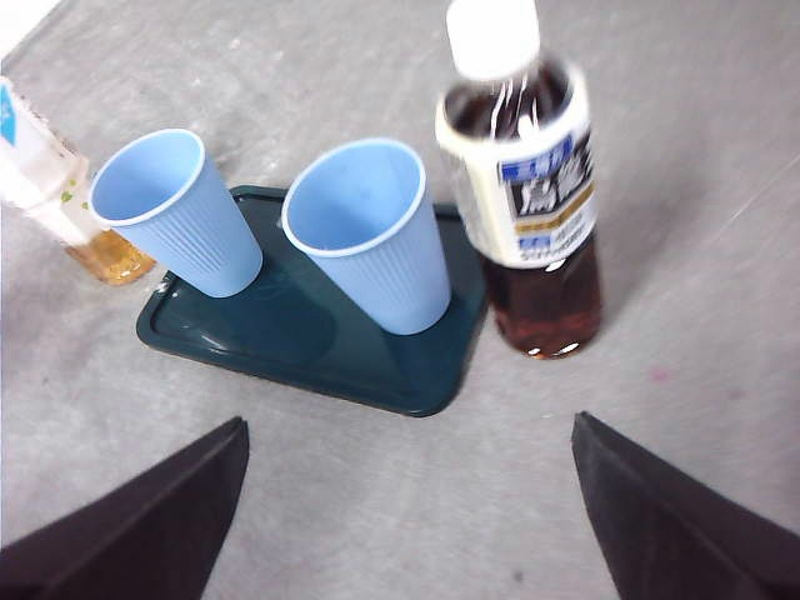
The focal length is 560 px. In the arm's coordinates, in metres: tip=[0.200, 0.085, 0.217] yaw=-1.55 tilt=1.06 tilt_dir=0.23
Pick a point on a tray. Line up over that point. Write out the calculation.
Tray: pixel (293, 331)
Spot straight below the gripper: (549, 597)
Gap right in the picture: about -0.151 m
Gap up in the picture: about 0.170 m
Picture right, in the arm's axes = (cos(yaw), sin(yaw)) = (cos(-1.55), sin(-1.55)) = (0.021, -1.000)
Picture up, in the arm's axes = (-sin(yaw), cos(yaw)) = (1.000, 0.021)
Move = gap right * picture right + gap up * picture up = -0.151 * (0.021, -1.000) + 0.170 * (1.000, 0.021) = (0.167, 0.155) m
New position = tip + move = (0.200, 0.085) + (0.167, 0.155) = (0.367, 0.240) m
Length of the move = sqrt(0.167^2 + 0.155^2) = 0.228 m
Lined up already (within 0.02 m)? 0.228 >= 0.02, so no
